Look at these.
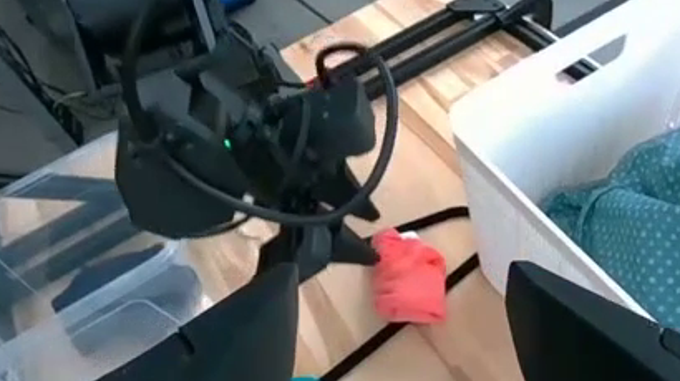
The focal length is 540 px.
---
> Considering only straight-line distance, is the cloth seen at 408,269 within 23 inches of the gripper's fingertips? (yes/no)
Yes
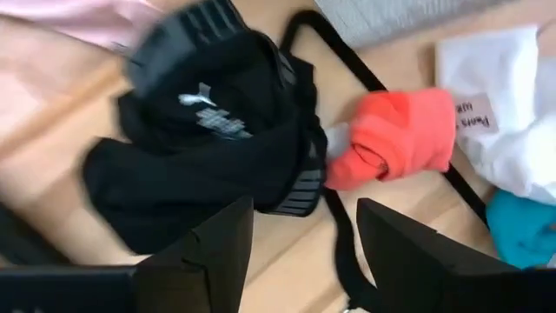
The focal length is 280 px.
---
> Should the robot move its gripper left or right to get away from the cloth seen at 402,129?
Left
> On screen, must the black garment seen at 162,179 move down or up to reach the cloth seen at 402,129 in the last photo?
Up
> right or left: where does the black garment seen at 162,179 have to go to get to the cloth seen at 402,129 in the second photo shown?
Right
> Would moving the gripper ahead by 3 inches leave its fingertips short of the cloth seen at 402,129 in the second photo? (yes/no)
Yes
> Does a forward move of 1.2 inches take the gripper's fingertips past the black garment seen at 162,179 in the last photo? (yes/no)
No
